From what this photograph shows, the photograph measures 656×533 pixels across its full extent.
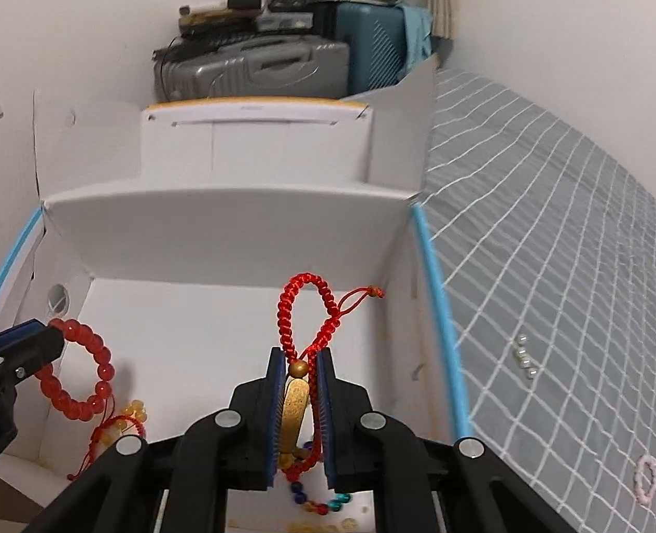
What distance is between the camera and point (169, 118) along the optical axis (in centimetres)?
39.6

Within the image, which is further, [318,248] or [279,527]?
[318,248]

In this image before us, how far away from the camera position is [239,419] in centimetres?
7.2

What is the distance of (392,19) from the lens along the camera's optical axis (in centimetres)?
69.7

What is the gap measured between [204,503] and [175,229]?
9.55 inches

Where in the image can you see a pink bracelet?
(647, 476)

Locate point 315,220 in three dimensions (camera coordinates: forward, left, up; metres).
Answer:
(0.246, 0.010, 0.036)

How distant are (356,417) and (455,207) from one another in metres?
0.437

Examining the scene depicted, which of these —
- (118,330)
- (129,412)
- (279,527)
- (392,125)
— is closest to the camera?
(279,527)

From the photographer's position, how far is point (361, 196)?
0.229m

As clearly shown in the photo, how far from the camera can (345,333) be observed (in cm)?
28.7

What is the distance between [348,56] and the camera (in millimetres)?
710

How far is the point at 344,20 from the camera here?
67.6 cm

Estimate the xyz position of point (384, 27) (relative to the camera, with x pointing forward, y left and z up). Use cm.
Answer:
(69.8, -17.1, 66.2)

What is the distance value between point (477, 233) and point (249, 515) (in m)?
0.431

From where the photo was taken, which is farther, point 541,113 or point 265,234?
point 541,113

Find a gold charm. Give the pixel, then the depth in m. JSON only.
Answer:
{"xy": [296, 404], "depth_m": 0.111}

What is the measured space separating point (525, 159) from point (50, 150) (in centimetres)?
87.8

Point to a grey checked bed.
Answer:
[581, 279]

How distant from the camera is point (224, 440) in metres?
0.065
